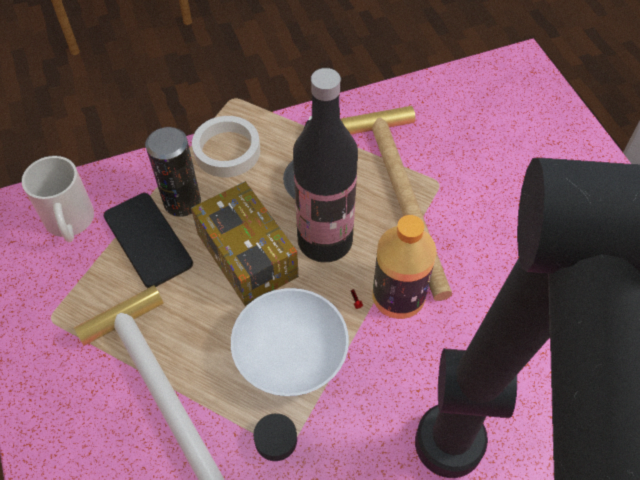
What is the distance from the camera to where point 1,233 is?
1.027m

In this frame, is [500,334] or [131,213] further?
[131,213]

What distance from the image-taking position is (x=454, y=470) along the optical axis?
2.674 ft

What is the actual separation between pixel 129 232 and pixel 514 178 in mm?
550

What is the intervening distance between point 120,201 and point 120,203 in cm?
1.3

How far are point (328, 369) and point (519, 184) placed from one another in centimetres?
40.2

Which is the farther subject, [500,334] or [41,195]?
[41,195]

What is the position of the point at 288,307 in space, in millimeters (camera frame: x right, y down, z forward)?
(-40, 85, 942)

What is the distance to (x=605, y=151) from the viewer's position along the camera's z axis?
110.2 cm

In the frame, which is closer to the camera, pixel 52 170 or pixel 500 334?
pixel 500 334

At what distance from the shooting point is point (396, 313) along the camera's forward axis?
940 mm

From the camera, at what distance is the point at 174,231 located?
102.7 cm

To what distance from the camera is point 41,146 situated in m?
2.203

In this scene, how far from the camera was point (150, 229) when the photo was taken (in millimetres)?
1019

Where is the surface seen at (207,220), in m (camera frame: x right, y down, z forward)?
(-0.145, -0.025, 0.958)

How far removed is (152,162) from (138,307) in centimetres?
18.4

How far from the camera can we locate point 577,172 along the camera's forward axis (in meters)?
0.367
